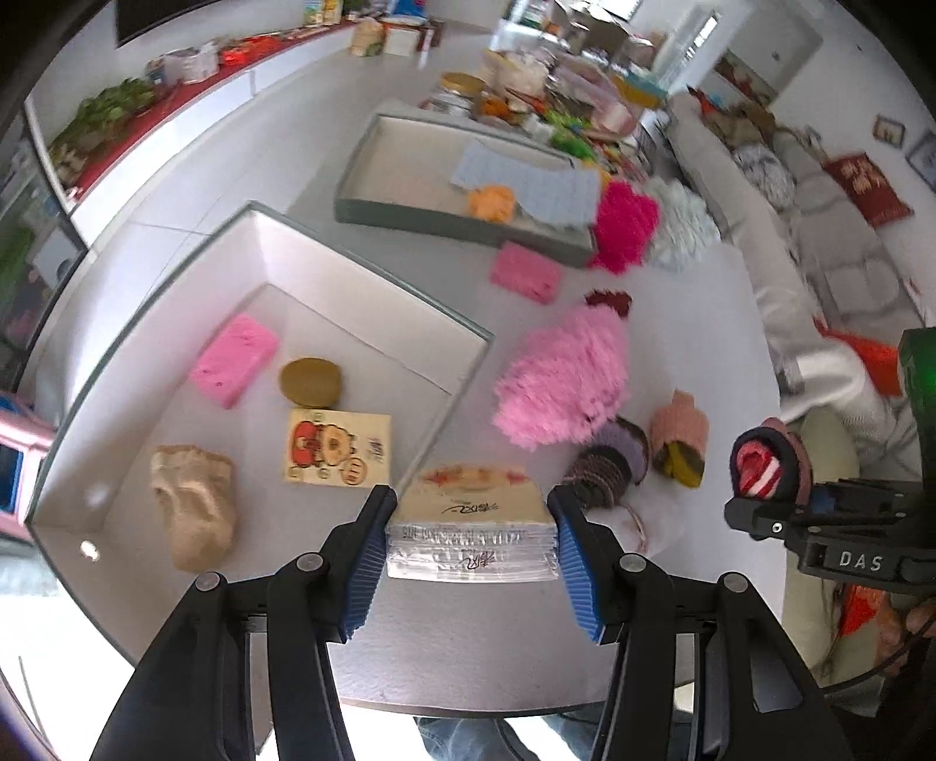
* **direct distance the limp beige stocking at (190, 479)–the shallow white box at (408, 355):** 18.2 centimetres
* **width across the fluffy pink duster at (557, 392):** 8.9 centimetres
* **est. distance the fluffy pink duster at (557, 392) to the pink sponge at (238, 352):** 23.7 centimetres
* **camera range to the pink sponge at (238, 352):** 22.9 centimetres
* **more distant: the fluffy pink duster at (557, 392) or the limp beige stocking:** the fluffy pink duster
